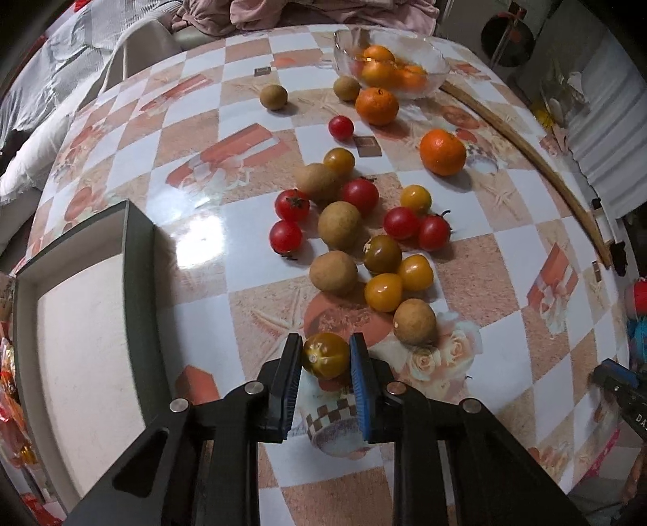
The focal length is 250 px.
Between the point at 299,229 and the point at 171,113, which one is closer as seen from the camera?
the point at 299,229

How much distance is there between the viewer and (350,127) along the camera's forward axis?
6.54 inches

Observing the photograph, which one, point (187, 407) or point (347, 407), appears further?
point (347, 407)

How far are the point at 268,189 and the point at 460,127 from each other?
204mm

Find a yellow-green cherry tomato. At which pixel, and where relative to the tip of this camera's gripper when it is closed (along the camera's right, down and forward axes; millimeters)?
(326, 355), offset (0, 1, -22)

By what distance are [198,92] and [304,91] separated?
0.126 m

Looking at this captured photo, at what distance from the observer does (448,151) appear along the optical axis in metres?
0.148

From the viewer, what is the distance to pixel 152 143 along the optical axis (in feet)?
0.576

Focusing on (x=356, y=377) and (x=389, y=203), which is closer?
(x=356, y=377)

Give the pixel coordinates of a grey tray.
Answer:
(77, 324)

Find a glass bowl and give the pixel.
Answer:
[390,61]

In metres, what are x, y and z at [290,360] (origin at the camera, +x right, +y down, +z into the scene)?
(-0.014, 0.034, 0.095)

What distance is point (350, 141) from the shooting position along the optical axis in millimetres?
178

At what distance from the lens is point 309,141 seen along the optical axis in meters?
0.176

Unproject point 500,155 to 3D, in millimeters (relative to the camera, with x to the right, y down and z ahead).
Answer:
(180, -125, 189)

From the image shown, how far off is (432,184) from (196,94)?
26.6 centimetres

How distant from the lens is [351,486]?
0.365ft

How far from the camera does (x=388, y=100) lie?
0.526 feet

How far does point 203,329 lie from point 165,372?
1.61 inches

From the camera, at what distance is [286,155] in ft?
0.561
